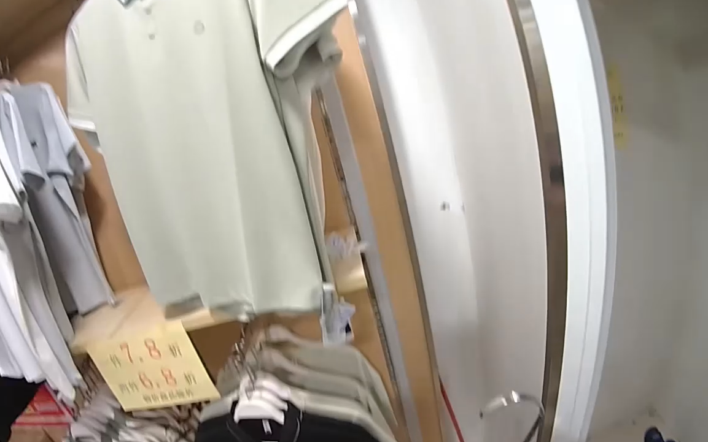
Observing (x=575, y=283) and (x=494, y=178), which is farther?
(x=494, y=178)

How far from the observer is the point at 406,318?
1074 millimetres

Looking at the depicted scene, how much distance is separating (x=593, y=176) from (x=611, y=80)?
840 mm

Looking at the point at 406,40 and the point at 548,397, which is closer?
the point at 548,397

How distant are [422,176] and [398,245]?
0.228m

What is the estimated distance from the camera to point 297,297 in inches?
23.23

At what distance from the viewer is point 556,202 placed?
21.55 inches

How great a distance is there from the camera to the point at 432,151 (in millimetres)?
1040

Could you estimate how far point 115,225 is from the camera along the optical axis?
955mm

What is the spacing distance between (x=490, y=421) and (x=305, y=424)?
910 mm

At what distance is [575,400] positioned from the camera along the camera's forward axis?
624 mm

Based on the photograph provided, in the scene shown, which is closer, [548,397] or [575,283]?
[575,283]

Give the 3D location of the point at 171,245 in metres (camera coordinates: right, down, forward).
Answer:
(-0.327, 0.038, 0.617)

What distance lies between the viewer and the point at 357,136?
920 mm

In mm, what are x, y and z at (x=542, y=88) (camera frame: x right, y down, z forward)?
(285, -210, 496)

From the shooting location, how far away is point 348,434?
2.426 feet

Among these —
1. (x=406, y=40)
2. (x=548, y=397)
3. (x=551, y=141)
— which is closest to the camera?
(x=551, y=141)

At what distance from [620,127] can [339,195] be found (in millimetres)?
1026

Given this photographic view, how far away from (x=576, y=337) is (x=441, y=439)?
0.908 meters

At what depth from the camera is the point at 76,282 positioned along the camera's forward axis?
830mm

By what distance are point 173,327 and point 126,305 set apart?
277 millimetres

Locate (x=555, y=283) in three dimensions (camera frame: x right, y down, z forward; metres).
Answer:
(0.362, 0.103, 0.597)

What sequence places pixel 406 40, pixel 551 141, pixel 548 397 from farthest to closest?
pixel 406 40
pixel 548 397
pixel 551 141
